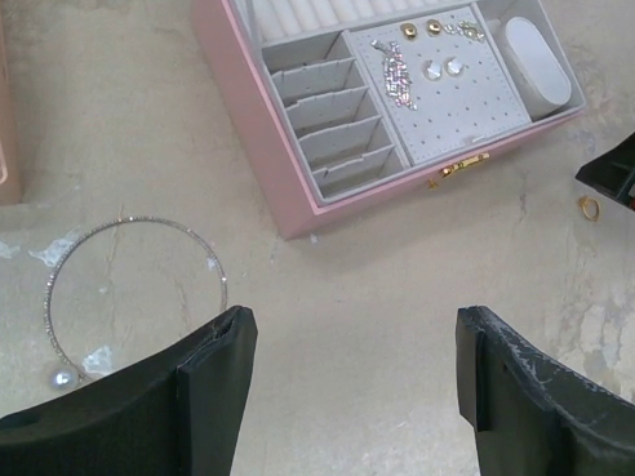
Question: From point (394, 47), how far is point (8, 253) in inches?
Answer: 10.2 inches

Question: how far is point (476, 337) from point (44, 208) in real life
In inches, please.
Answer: 11.9 inches

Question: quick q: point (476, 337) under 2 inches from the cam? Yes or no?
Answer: no

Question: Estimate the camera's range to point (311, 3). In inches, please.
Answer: 13.8 inches

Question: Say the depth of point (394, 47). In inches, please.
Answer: 13.8 inches

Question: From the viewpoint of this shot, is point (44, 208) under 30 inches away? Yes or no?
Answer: yes

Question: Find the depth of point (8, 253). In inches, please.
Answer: 13.4 inches

